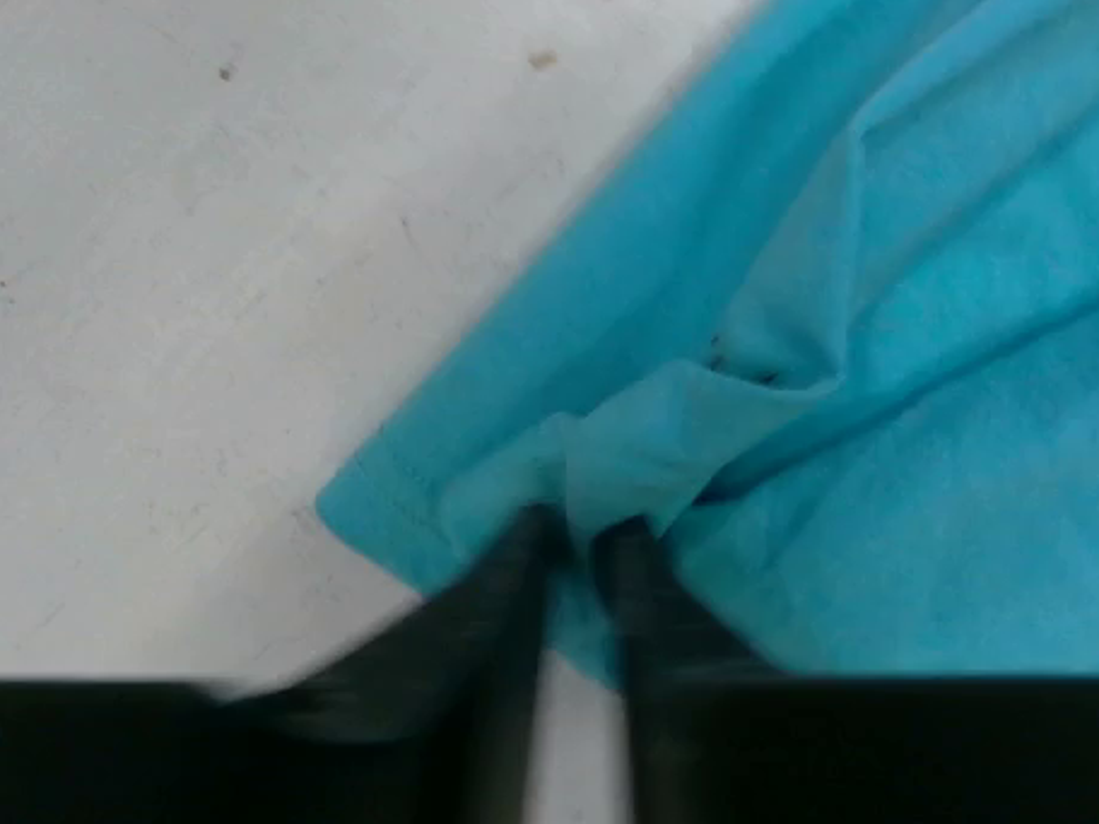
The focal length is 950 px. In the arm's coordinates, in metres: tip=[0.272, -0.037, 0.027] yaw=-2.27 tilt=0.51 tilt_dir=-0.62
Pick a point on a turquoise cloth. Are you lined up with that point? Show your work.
Turquoise cloth: at (979, 324)
Where the gripper would land: (581, 534)
Offset right in the picture: about 0.060 m
Offset up in the picture: about 0.033 m
Picture right, in the arm's axes = (cos(yaw), sin(yaw)) = (cos(-2.27), sin(-2.27)) = (-0.644, -0.765)
Picture up, in the arm's axes = (-sin(yaw), cos(yaw)) = (0.765, -0.644)
Move = offset right * picture right + offset up * picture up = 0.060 * (-0.644, -0.765) + 0.033 * (0.765, -0.644) = (-0.013, -0.067) m
New position = tip + move = (0.272, -0.037) + (-0.013, -0.067) = (0.259, -0.104) m
Length of the move = sqrt((-0.013)^2 + (-0.067)^2) = 0.068 m
Lined up (within 0.02 m)? 0.068 >= 0.02, so no
